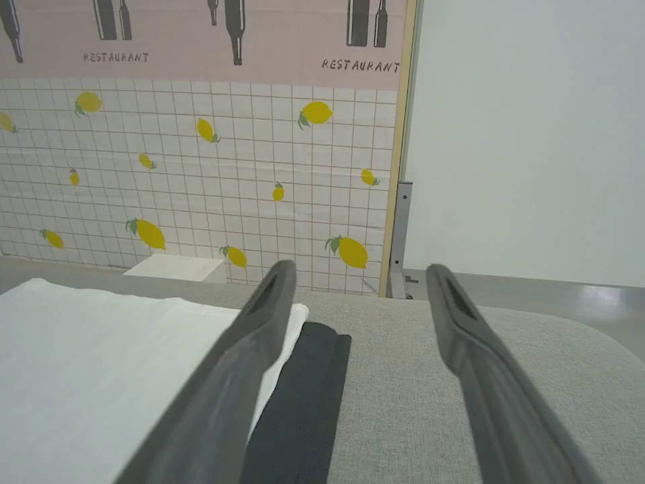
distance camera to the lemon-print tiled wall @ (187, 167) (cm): 91.8
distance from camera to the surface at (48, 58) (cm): 86.6
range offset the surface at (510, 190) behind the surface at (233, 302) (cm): 56.8
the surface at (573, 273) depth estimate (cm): 103.9
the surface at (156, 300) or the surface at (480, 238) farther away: surface at (480, 238)
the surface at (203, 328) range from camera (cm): 35.2
